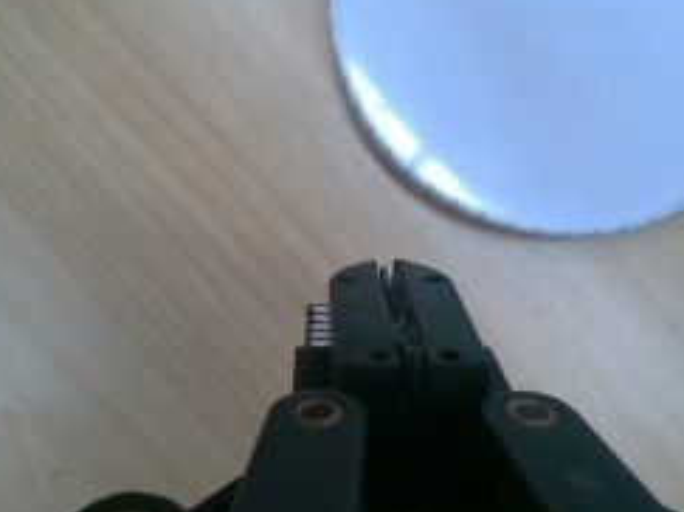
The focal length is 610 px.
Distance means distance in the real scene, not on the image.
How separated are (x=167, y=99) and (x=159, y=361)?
9.9 cm

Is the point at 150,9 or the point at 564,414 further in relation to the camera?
the point at 150,9

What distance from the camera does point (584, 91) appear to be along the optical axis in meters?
0.221

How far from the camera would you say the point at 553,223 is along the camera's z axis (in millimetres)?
217

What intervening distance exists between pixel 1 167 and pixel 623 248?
0.236 m

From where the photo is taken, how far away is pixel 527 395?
0.255 feet

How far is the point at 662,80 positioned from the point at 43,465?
26.9cm

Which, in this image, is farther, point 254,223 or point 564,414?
point 254,223

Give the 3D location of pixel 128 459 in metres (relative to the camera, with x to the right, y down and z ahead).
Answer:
(-0.081, 0.077, 0.226)

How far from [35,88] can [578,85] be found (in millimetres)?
203

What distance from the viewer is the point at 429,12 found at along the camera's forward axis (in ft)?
0.735

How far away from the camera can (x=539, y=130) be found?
0.220 metres

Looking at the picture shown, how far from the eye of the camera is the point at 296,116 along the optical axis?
0.231m

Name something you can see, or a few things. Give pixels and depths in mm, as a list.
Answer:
- round plate [595,68]: 222 mm

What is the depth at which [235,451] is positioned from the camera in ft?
0.740

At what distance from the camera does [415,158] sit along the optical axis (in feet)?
0.725

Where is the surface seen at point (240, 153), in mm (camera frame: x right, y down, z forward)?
(-38, -38, 231)

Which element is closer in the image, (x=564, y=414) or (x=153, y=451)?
(x=564, y=414)
